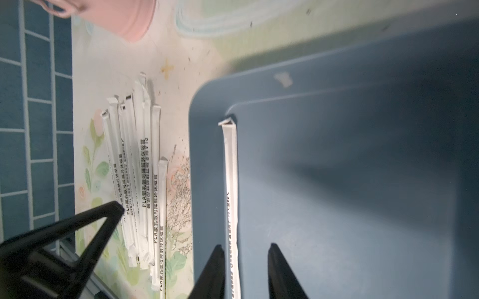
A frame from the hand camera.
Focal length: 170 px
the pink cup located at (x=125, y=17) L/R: Left
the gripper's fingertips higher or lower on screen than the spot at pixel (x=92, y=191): Lower
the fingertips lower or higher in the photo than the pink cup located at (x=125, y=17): Lower
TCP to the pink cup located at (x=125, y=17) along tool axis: 18.7 cm
